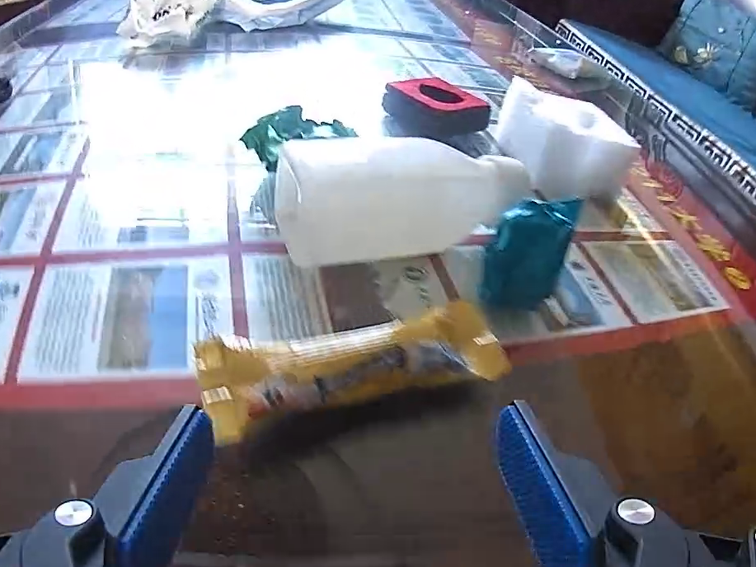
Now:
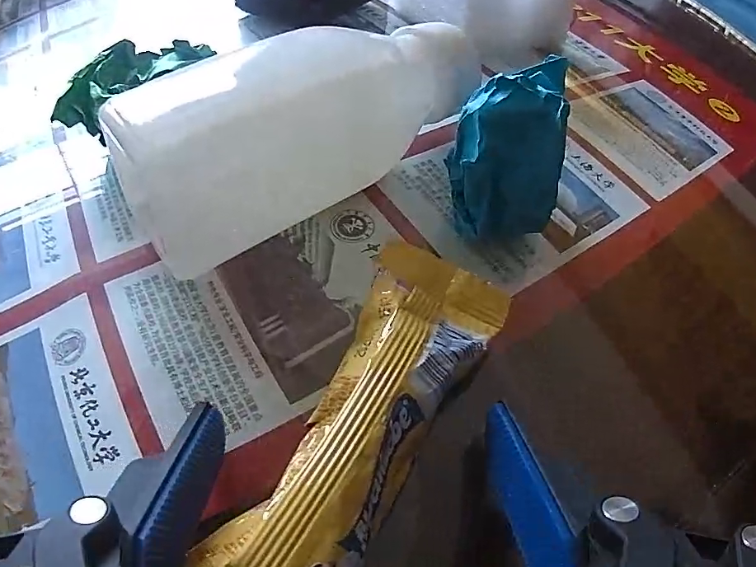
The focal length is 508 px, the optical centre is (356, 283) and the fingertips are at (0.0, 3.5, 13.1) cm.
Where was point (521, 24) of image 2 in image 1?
[583, 175]
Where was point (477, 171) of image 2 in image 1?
[500, 257]
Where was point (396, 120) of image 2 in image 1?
[461, 216]
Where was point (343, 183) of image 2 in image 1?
[415, 244]
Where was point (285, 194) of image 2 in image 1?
[376, 239]
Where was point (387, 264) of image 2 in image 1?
[430, 304]
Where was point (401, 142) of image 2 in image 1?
[461, 231]
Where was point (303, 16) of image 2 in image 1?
[425, 128]
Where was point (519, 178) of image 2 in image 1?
[525, 267]
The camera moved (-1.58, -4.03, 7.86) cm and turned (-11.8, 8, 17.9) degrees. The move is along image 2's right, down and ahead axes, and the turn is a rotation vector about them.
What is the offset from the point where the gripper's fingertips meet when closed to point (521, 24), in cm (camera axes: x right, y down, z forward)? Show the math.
Same point in image 1: (583, 175)
Lens distortion: noticeable, but triangulation still works here
Corrected for the turn = (583, 175) rotated by (11.8, -8, -17.9) degrees = (457, 11)
Shift in x = 457 - 521 = -64 px
Pixels from centre = 457 - 356 = 101 px
Depth = (focal length * move right - pixels from centre * move ahead) / shift = (508 * (-1.58) - 101 * 7.86) / (-64) = (-802.64 - 793.86) / (-64) = -1596.5 / (-64) = 24.9 cm
Right of the camera ≈ 9.3 cm
Down from the camera ≈ -14.6 cm
From the fingertips = (right, down, depth) - fingertips = (9.3, -14.6, 24.9) - (0.0, 3.5, 13.1) = (9.3, -18.1, 11.8) cm
Between the fingers? no
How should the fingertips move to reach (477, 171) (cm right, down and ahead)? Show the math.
Same point in image 1: (500, 257)
Lens distortion: small
Corrected for the turn = (500, 257) rotated by (11.8, -8, -17.9) degrees = (399, 120)
Shift in x = 399 - 477 = -78 px
Pixels from centre = 399 - 356 = 43 px
Depth = (focal length * move right - pixels from centre * move ahead) / shift = (508 * (-1.58) - 43 * 7.86) / (-78) = (-802.64 - 337.98) / (-78) = -1140.62 / (-78) = 14.6 cm
Right of the camera = (x - centre x) * depth / focal length = (477 - 356) * 14.6 / 508 = 3.5 cm
Down from the camera = (y - centre y) * depth / focal length = (171 - 283) * 14.6 / 508 = -3.2 cm
From the fingertips = (right, down, depth) - fingertips = (3.5, -3.2, 14.6) - (0.0, 3.5, 13.1) = (3.5, -6.7, 1.5) cm
Between the fingers? no
